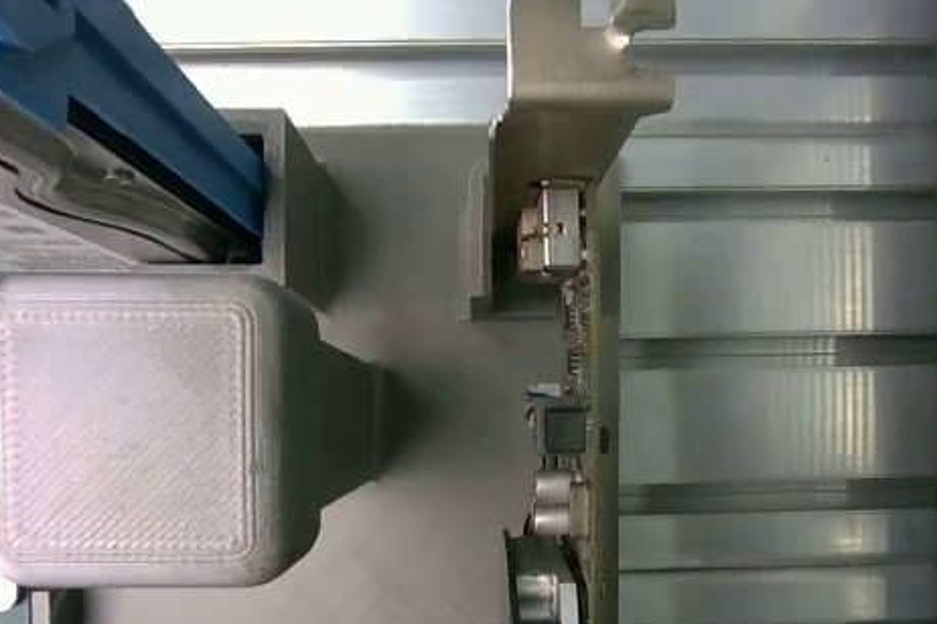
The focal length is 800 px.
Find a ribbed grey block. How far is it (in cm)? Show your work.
Position in the image: (140, 424)
Edges: (182, 274), (182, 586)
Apparent span = 586 − 274 = 312 px
True span ≈ 2.8 cm
Depth = focal length × true span / apparent span = 800 × 2.8 / 312 = 7.2 cm
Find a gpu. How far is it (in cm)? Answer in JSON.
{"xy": [591, 424], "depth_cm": 14.2}
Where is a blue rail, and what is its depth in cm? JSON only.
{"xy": [118, 59], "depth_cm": 10.4}
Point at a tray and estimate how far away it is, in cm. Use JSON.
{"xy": [404, 606], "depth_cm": 21.4}
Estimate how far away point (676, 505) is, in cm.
21.9
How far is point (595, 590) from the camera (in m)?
0.139
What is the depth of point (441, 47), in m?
0.214
